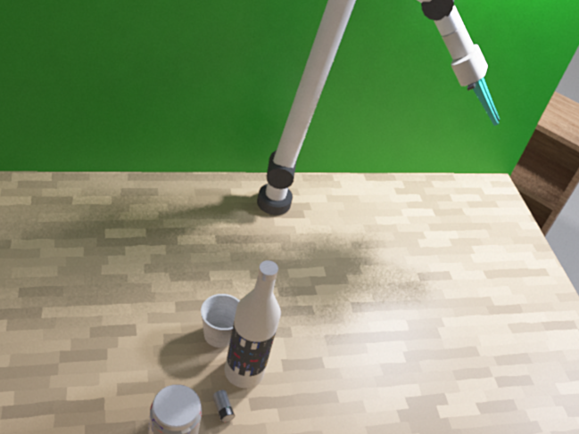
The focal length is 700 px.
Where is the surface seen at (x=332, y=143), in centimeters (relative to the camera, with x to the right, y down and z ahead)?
(10.5, -17.9, 170.5)

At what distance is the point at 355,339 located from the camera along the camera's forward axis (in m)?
1.427

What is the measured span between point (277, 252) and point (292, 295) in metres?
0.120

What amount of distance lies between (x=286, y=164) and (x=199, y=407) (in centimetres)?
59.9

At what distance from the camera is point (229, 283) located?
1.473 meters

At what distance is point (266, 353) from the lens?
124.7cm

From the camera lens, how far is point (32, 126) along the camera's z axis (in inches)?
59.41

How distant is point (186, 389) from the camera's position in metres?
1.160

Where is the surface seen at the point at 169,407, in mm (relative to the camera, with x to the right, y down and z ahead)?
(-192, 305, 1133)

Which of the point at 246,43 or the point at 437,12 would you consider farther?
the point at 246,43

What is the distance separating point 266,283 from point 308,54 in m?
0.595

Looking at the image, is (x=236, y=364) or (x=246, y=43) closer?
(x=236, y=364)

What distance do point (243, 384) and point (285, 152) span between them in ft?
1.657

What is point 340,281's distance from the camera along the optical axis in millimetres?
1530

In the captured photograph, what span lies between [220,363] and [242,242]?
0.313 m

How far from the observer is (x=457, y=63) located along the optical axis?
1.365 metres

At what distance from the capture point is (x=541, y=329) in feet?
5.030

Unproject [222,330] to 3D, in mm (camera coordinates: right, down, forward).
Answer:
(-123, 208, 1299)

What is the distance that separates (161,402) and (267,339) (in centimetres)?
20.2

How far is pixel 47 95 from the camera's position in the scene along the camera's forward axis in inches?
57.50
